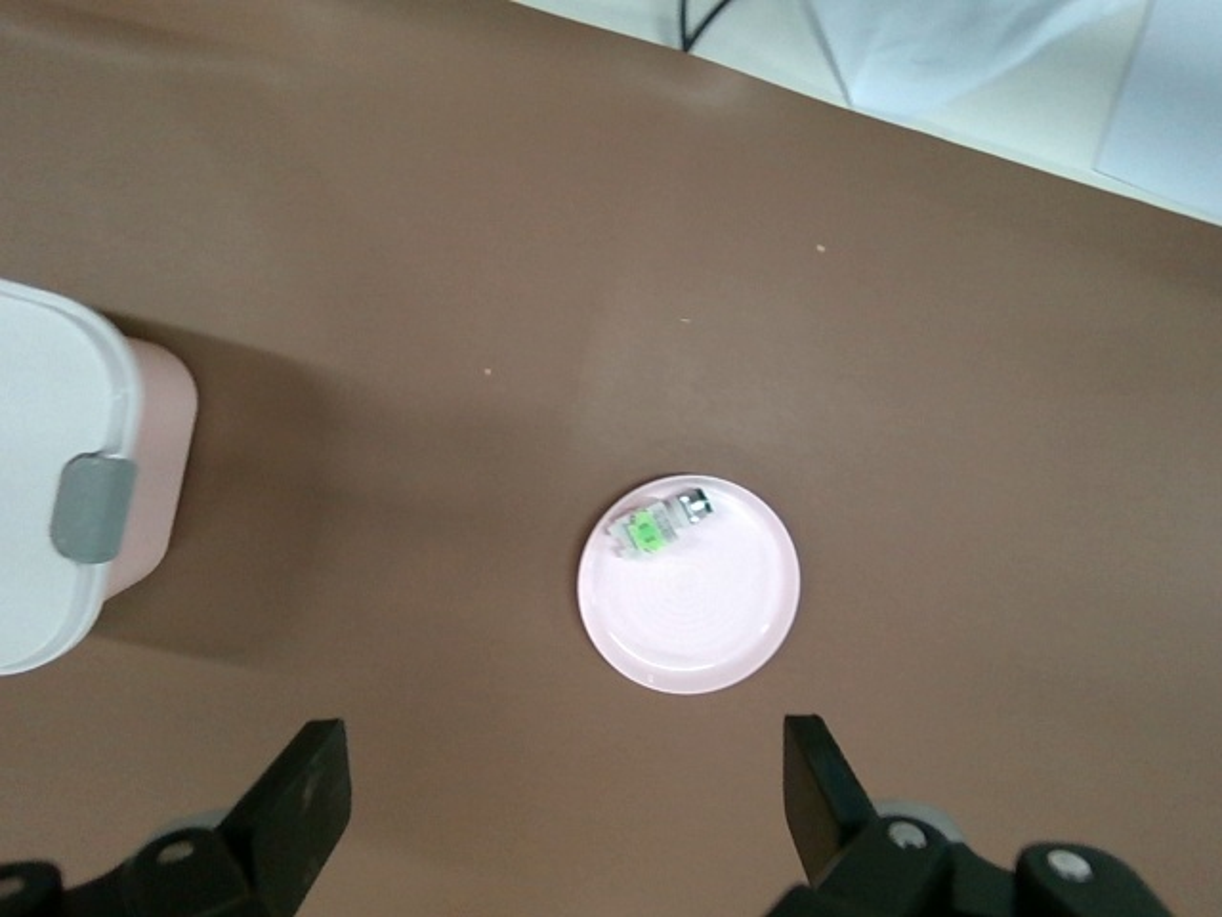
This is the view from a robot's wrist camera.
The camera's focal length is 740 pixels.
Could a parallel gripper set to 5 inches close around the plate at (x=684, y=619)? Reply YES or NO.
NO
